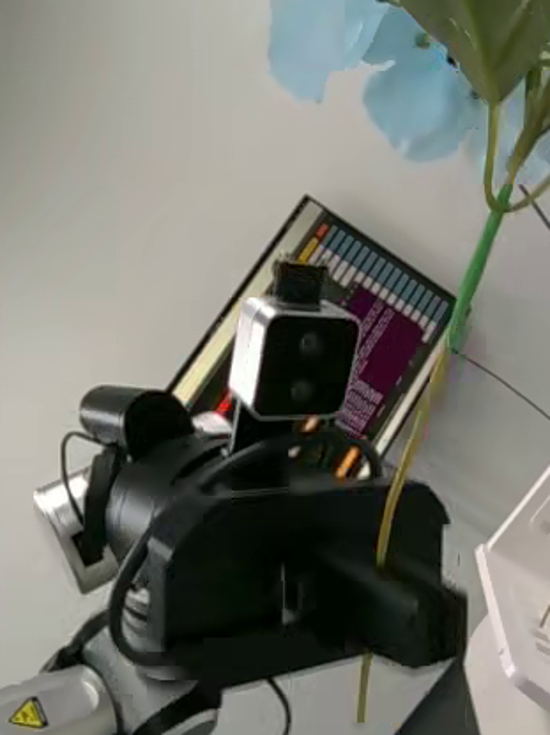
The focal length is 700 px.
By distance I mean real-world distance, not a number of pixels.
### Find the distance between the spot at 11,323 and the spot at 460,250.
5.1 feet

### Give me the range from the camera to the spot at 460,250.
7.5 feet

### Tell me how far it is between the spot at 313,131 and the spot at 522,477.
4.4 feet

